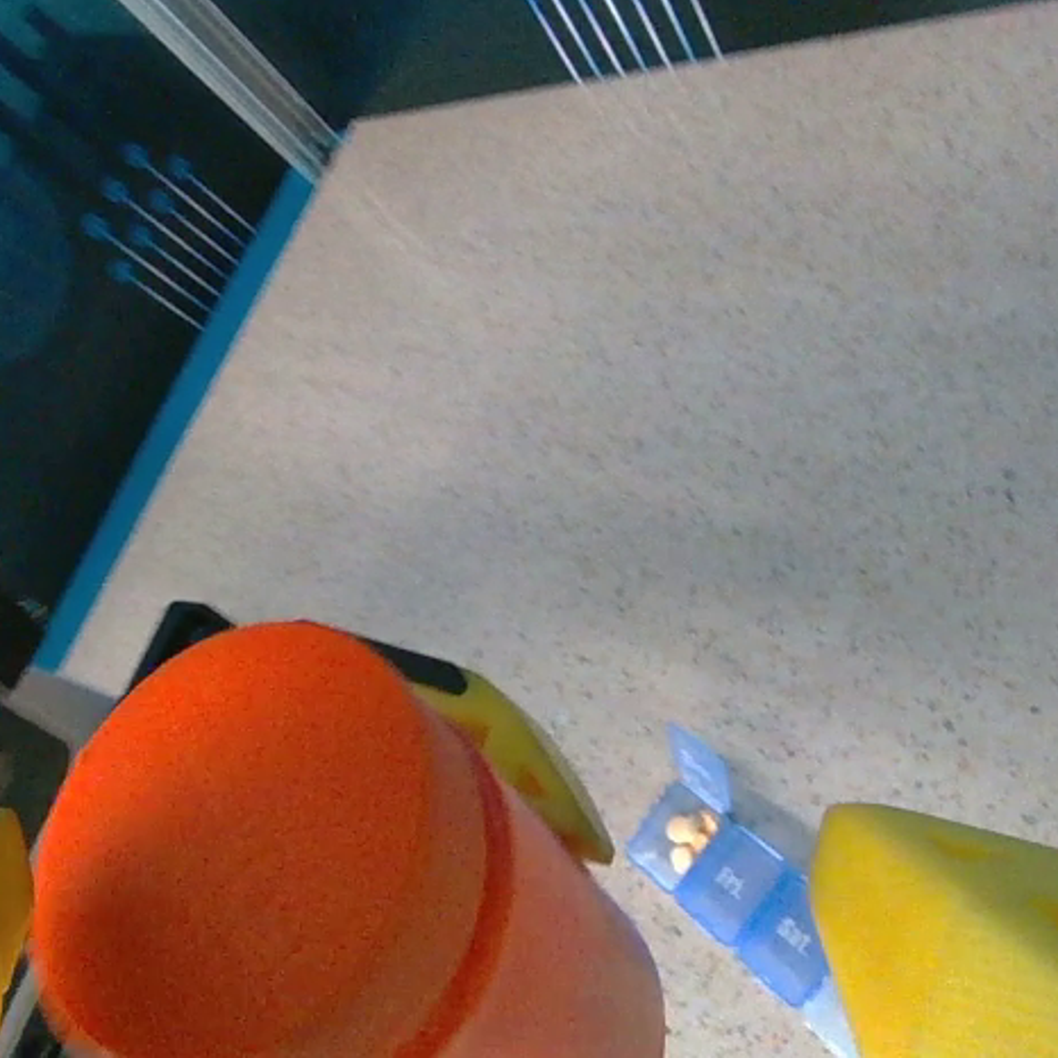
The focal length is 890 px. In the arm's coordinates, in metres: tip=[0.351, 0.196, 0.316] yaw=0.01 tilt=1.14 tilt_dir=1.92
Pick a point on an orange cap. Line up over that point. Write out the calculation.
Orange cap: at (262, 866)
Going straight down, the gripper lands at: (418, 852)
Error right in the image ~ -0.006 m
Error up in the image ~ -0.004 m
Image right, in the arm's axes = (cos(yaw), sin(yaw)) = (cos(0.01), sin(0.01)) = (1.000, 0.010)
Image up, in the arm's axes = (-sin(yaw), cos(yaw)) = (-0.010, 1.000)
Move = error right * image right + error up * image up = -0.006 * (1.000, 0.010) + (-0.004) * (-0.010, 1.000) = (-0.006, -0.004) m
Goal = tip + move = (0.351, 0.196) + (-0.006, -0.004) = (0.345, 0.192) m
Length of the move = sqrt((-0.006)**2 + (-0.004)**2) = 0.007 m
Lined up already (within 0.02 m)? 0.007 < 0.02, so yes
